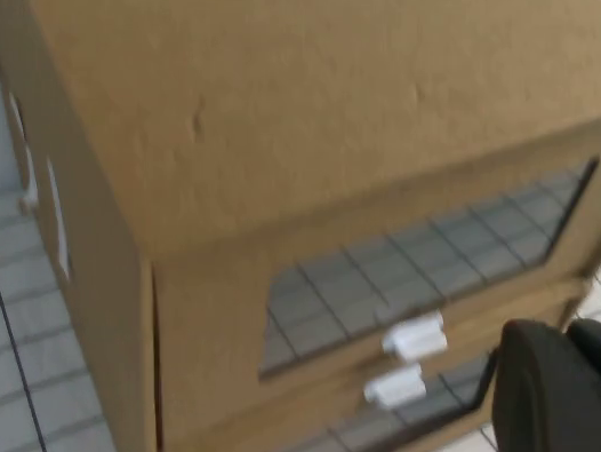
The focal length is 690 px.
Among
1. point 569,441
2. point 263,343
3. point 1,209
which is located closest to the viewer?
point 569,441

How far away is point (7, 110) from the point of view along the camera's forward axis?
53.0 centimetres

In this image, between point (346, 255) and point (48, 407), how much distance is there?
11.63 inches

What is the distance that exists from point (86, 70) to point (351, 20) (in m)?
0.136

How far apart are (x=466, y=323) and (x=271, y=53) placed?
18.8 cm

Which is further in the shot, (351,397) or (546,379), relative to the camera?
(351,397)

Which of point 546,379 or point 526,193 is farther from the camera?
point 526,193

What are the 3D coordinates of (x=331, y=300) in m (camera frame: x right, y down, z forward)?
(0.015, 0.034, 0.320)

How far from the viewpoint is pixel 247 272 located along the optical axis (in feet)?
0.882

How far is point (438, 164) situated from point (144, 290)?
0.128m

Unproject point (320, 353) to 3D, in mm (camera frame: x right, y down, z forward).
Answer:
(10, 64, 346)

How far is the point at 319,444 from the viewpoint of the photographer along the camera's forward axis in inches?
16.18

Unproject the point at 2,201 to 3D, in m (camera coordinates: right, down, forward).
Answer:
(-0.261, -0.021, 0.608)

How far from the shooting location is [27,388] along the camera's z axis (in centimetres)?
49.6

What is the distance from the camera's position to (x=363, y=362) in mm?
368

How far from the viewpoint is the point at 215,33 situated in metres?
0.330

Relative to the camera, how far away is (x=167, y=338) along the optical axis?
27.1cm

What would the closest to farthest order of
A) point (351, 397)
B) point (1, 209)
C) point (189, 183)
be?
1. point (189, 183)
2. point (351, 397)
3. point (1, 209)

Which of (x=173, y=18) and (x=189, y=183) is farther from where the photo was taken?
(x=173, y=18)

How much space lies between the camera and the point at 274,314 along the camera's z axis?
30.2 cm

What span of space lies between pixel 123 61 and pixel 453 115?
14.8 centimetres

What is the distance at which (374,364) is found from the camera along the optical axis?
0.372 metres

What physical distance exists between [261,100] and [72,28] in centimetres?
9.6
